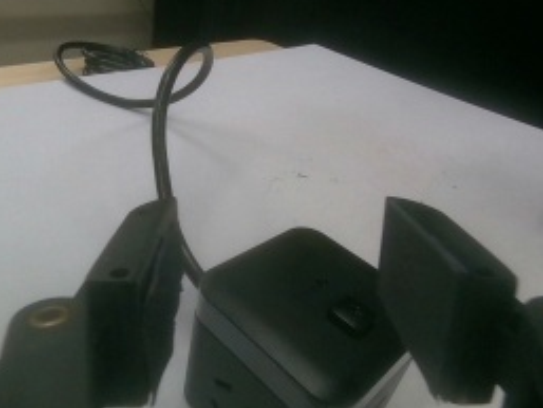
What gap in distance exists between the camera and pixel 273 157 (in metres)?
0.348

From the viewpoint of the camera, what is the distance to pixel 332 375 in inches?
4.84

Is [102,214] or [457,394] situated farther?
[102,214]

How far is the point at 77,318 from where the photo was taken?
0.216 ft

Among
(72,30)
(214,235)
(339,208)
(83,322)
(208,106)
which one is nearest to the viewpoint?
(83,322)

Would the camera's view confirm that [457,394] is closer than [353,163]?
Yes

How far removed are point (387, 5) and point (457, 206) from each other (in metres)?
0.641

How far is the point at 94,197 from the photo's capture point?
0.856 ft

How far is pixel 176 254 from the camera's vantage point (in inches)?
3.88

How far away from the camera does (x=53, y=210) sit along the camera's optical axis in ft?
0.799

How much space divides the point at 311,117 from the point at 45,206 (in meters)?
0.258

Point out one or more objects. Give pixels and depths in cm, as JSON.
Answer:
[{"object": "cube socket", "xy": [296, 337], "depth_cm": 13.1}]

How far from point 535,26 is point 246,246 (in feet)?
2.136

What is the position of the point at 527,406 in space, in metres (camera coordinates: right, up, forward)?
(0.036, -0.028, 0.067)

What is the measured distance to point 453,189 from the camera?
14.43 inches

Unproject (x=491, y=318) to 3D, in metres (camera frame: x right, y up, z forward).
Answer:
(0.034, -0.018, 0.075)

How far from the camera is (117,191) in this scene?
271mm

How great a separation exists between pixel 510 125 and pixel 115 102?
16.47 inches
